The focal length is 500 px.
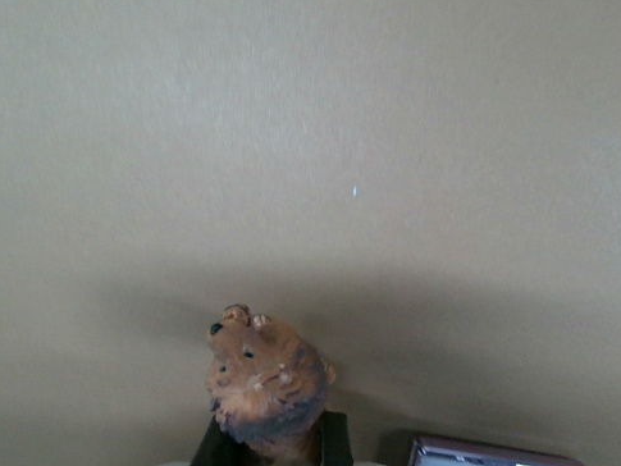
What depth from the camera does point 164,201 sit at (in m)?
0.196

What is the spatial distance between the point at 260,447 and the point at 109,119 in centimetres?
13.5

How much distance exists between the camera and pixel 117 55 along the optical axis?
19.2cm

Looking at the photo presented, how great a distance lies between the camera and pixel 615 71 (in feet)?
0.641

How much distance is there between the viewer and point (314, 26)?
19.2 cm

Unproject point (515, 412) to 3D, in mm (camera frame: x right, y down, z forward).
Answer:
(86, 75, 203)

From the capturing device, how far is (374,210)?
19.7 centimetres

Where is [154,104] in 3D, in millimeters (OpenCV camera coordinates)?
(-60, -50, 193)

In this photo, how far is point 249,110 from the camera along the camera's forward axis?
0.194m

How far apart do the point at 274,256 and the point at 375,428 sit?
8.3 cm

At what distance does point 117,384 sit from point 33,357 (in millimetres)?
35

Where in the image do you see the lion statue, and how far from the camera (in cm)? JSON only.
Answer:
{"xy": [268, 411], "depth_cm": 12.9}

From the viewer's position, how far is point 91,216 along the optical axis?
0.195m

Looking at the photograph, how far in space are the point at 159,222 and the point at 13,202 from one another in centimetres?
5.8

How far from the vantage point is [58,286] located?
19.7cm
